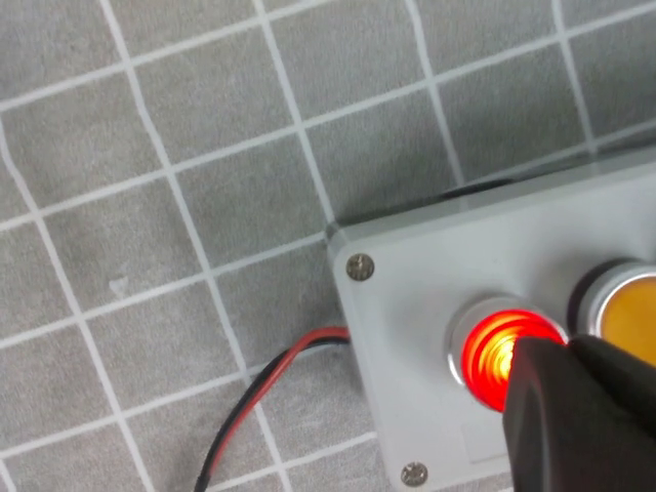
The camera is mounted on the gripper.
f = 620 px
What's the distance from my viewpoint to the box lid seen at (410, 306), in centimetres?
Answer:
16.5 centimetres.
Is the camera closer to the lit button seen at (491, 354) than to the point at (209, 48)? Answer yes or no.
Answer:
Yes.
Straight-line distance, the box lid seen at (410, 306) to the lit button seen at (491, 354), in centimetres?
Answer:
2.7 centimetres.
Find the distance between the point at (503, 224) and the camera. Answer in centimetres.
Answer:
16.3 centimetres.
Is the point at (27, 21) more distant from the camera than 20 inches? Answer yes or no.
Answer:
No.
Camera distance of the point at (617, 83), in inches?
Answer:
8.9 inches.
